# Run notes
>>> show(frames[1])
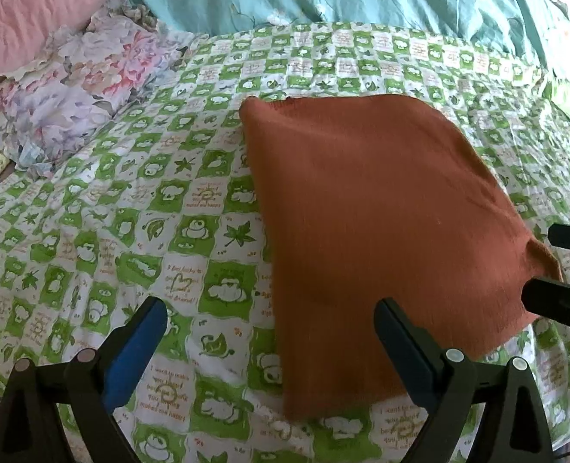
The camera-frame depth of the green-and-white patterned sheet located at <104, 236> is 0.21 meters.
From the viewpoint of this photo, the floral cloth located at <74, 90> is 0.29 meters away.
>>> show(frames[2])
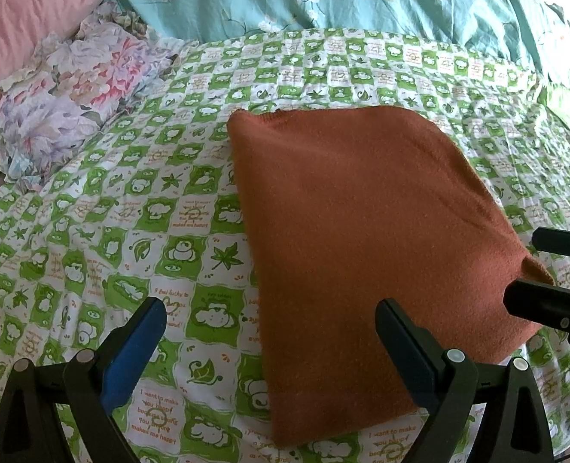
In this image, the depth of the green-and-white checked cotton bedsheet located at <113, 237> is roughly 0.23 meters.
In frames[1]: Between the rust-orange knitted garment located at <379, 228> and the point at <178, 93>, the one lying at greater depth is the point at <178, 93>.
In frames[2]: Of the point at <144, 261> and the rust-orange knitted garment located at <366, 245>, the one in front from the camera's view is the rust-orange knitted garment located at <366, 245>.
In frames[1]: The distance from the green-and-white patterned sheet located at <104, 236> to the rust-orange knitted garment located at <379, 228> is 0.24 meters.
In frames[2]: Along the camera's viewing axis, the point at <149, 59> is 0.40 meters out.
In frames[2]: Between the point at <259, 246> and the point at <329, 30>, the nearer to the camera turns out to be the point at <259, 246>.
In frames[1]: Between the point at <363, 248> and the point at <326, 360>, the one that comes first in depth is the point at <326, 360>.
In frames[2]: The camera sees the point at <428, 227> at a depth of 0.18 meters.
